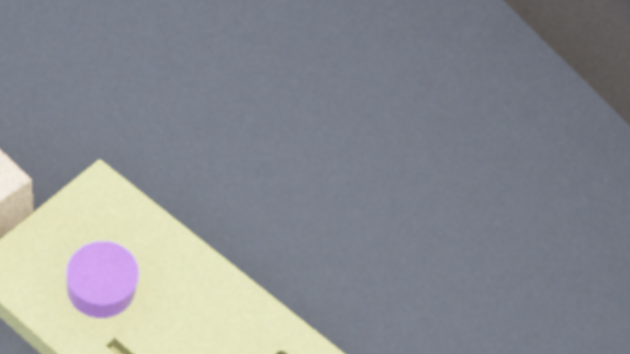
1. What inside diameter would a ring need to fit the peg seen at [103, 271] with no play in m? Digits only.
0.04
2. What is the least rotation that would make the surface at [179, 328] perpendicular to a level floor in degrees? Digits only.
90
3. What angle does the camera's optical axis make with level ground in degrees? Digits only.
52
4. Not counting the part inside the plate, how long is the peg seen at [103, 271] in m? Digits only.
0.02
